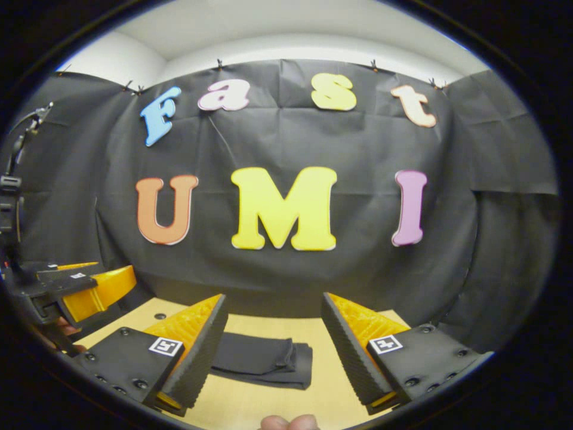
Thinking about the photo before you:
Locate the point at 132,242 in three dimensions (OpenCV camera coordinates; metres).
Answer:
(-0.667, 0.133, 0.626)

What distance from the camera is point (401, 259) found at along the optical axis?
625mm

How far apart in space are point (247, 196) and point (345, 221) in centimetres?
34.9

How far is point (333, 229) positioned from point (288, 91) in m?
0.68

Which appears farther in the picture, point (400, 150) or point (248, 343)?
point (400, 150)

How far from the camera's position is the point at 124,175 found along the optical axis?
2.058 feet

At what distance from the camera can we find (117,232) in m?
0.62

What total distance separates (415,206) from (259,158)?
2.048 ft

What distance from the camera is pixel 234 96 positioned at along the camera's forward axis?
653 mm

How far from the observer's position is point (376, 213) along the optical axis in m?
0.62

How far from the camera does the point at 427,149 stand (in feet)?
2.11

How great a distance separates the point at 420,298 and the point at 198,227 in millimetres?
980

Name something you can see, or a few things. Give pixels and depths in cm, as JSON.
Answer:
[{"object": "jeans", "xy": [262, 360], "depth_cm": 37.5}]

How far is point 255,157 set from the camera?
2.141 feet

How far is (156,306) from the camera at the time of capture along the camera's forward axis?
62.1cm

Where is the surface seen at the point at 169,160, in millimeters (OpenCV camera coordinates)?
(-471, -255, 645)

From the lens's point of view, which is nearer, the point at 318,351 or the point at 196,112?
the point at 318,351
